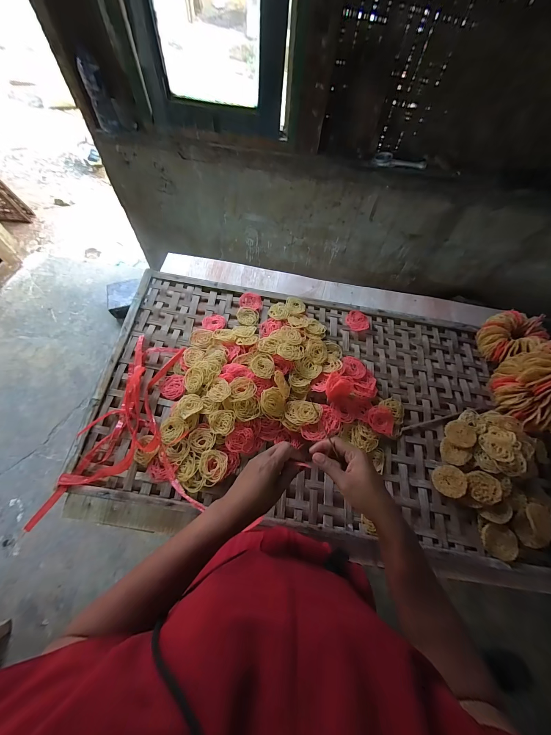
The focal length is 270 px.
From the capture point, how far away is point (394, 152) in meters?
1.032

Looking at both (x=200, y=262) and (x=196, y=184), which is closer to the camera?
(x=200, y=262)

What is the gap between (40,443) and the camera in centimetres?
125.9

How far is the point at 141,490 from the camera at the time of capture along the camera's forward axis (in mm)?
596

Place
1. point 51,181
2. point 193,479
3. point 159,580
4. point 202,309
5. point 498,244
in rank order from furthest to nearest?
1. point 51,181
2. point 498,244
3. point 202,309
4. point 193,479
5. point 159,580

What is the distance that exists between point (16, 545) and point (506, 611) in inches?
77.88

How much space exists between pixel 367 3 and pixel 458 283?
1064 mm

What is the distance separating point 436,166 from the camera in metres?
1.010

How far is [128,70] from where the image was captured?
0.828 metres

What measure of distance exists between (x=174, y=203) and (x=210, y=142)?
11.83 inches

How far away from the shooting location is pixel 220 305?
81.3 cm

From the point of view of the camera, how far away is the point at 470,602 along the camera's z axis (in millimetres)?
1122

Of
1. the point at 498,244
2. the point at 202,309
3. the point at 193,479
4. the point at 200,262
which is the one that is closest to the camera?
the point at 193,479

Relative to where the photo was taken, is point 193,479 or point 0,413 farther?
point 0,413

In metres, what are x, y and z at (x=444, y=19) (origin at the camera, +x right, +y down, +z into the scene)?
(0.458, -0.942, 0.734)

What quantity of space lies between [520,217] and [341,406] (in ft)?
3.651

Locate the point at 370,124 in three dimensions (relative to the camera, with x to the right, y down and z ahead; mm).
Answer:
(339, -862, 962)

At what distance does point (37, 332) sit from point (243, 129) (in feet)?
4.765

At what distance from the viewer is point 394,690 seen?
20.5cm

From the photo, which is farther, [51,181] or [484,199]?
[51,181]

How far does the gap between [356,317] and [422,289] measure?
0.822 metres

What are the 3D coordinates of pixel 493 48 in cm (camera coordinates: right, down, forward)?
(61.3, -89.7, 76.2)

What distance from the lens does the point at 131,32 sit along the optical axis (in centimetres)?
75.6
